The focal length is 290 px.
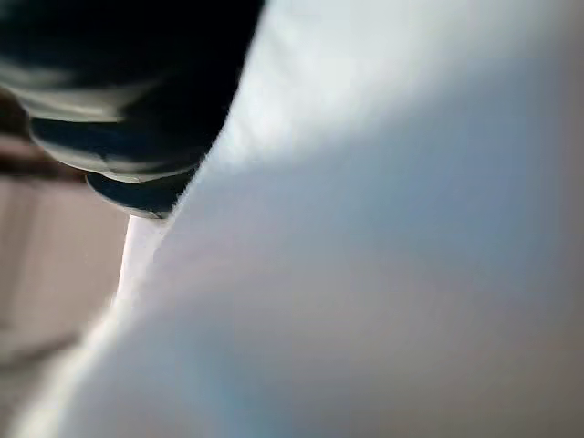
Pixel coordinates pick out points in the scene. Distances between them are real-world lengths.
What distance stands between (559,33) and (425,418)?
0.090 meters

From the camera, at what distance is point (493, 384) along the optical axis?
0.208ft

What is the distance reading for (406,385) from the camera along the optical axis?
0.068 meters

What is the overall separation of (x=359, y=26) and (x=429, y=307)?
74 millimetres

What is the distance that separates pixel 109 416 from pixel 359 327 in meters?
0.063

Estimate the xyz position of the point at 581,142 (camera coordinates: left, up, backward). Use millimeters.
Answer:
(-66, 20, -62)

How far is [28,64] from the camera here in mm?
80

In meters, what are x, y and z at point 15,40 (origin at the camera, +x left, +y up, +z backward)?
(0.072, 0.053, -0.077)

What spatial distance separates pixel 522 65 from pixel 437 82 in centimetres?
1.7

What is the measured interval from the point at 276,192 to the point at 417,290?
47 millimetres

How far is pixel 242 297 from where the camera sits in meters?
0.061

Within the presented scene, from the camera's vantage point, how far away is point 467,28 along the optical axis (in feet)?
0.220

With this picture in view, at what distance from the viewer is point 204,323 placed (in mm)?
63

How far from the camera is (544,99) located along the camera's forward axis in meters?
0.064

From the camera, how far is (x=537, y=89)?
0.210 ft

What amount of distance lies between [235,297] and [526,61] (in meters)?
0.083

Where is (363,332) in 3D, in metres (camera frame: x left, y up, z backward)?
(-0.022, -0.025, -0.073)

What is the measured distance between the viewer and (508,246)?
0.220 feet
